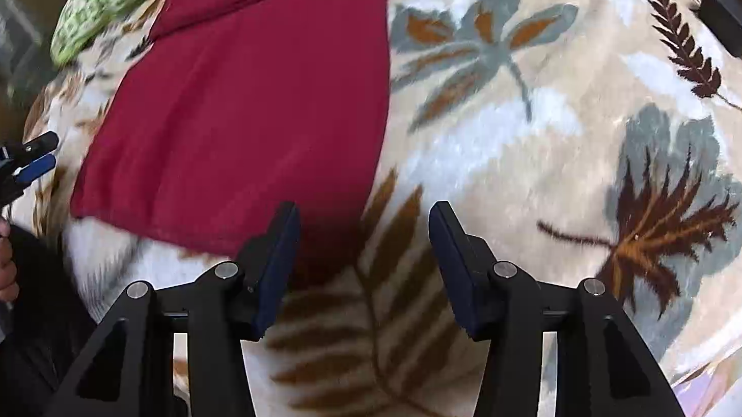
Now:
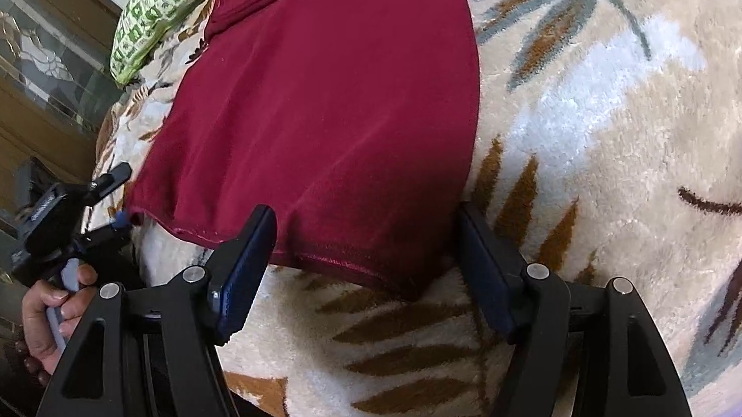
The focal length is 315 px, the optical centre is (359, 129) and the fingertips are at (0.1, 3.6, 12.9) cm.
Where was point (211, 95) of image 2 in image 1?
[153, 100]
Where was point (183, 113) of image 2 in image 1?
[123, 112]
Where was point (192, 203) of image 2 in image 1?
[130, 201]
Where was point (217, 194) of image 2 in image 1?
[154, 195]
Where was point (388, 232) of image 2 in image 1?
[304, 236]
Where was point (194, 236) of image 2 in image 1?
[132, 231]
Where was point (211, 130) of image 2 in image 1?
[151, 133]
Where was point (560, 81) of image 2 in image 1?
[452, 130]
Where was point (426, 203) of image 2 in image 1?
[333, 214]
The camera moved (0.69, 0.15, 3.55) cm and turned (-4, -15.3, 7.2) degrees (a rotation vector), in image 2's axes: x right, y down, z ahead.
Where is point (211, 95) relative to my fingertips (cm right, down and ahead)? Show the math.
In image 1: (153, 100)
Lens distortion: too large to triangulate
Depth by eye ≈ 28.3 cm
Right of the camera ≈ -14.6 cm
Down from the camera ≈ -3.3 cm
From the fingertips = (right, down, depth) − fingertips = (-14.6, -3.3, 28.3) − (0.1, 3.6, 12.9) = (-14.7, -6.9, 15.4) cm
Would closing now pinch that exact spot? no
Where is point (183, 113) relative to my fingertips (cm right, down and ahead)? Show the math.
In image 1: (123, 112)
Lens distortion: too large to triangulate
Depth by eye ≈ 29.1 cm
Right of the camera ≈ -18.4 cm
Down from the camera ≈ -1.6 cm
From the fingertips = (right, down, depth) − fingertips = (-18.4, -1.6, 29.1) − (0.1, 3.6, 12.9) = (-18.5, -5.2, 16.2) cm
Would closing now pinch that exact spot? no
